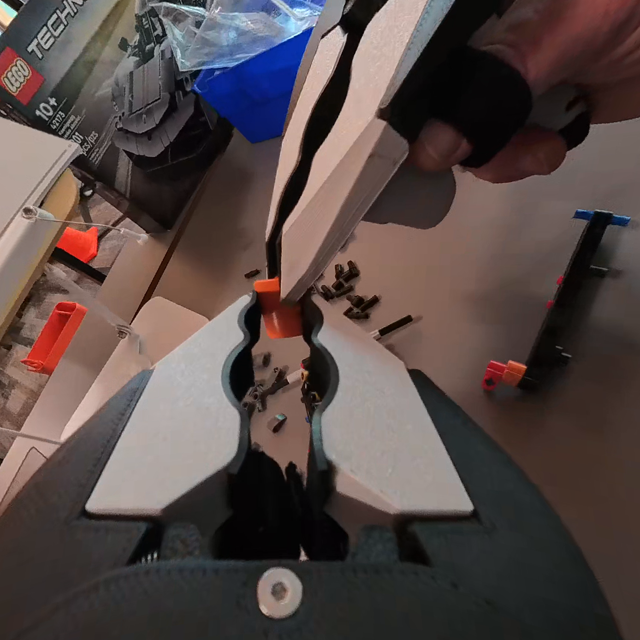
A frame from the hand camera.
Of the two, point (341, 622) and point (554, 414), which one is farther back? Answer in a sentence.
It's point (554, 414).
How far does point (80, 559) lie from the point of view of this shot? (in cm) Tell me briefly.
Estimated at 5.1 cm.
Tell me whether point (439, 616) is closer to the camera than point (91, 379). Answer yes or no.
Yes
